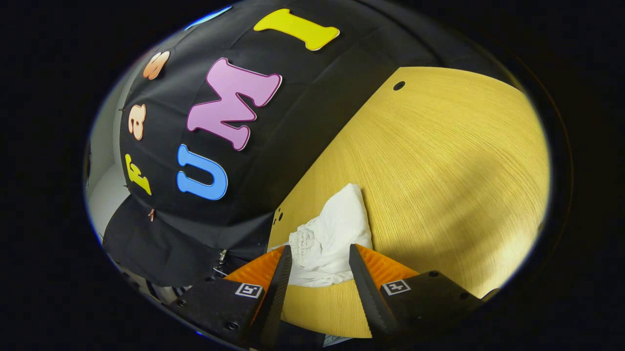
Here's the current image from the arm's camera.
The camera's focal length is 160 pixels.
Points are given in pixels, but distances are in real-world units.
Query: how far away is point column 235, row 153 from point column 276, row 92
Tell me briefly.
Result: Somewhere around 324 mm.
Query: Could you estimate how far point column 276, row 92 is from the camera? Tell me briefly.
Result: Somewhere near 440 mm.
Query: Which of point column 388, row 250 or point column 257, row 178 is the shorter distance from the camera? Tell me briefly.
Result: It's point column 388, row 250.
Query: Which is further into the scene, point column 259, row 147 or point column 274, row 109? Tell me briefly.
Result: That would be point column 259, row 147.
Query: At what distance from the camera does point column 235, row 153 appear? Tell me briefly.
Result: Roughly 586 mm from the viewpoint.
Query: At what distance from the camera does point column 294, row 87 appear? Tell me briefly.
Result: Maybe 440 mm.
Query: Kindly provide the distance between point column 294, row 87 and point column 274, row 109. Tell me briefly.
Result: approx 110 mm
